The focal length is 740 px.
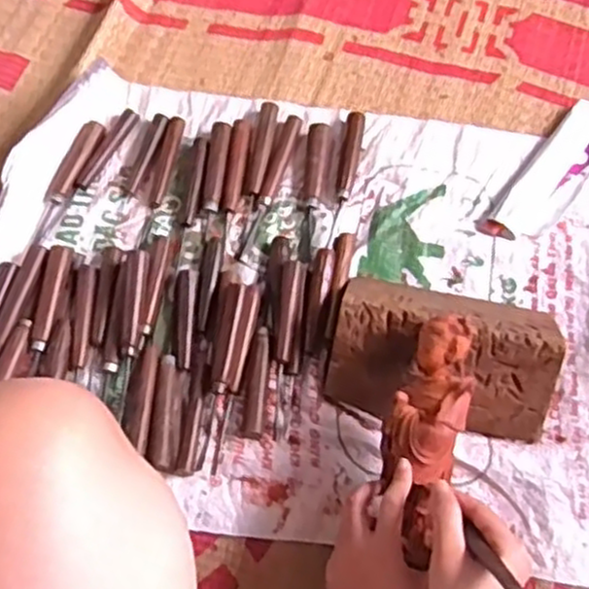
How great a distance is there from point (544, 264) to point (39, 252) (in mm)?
523

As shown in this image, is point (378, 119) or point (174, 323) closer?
point (174, 323)

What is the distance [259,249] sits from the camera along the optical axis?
2.552ft

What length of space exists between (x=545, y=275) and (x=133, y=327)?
0.421 metres

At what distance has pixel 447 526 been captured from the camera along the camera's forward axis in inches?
20.58

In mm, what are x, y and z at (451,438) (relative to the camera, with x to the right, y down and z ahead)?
(127, 116, 593)

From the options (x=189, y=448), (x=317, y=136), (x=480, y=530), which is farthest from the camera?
(x=317, y=136)

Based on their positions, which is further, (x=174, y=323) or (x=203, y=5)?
(x=203, y=5)

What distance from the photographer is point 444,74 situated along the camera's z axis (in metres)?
0.872

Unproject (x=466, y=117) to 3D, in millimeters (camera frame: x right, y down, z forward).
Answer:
(198, -204, 844)

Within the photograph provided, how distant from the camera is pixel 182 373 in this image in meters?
0.725

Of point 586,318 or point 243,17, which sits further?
point 243,17

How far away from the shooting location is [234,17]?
0.918 metres

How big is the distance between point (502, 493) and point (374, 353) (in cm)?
17.3

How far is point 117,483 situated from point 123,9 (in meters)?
0.696

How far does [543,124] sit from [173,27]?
46.1cm

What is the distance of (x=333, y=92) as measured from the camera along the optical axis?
86.3 cm

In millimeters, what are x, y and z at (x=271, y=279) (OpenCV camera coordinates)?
(-23, -16, 759)

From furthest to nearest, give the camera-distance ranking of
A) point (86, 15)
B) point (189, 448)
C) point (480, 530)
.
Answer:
point (86, 15) > point (189, 448) > point (480, 530)

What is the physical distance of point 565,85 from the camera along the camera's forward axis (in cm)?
85.6

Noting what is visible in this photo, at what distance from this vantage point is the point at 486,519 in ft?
1.754

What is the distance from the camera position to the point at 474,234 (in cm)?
77.1

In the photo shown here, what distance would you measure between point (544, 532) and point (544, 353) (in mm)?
160
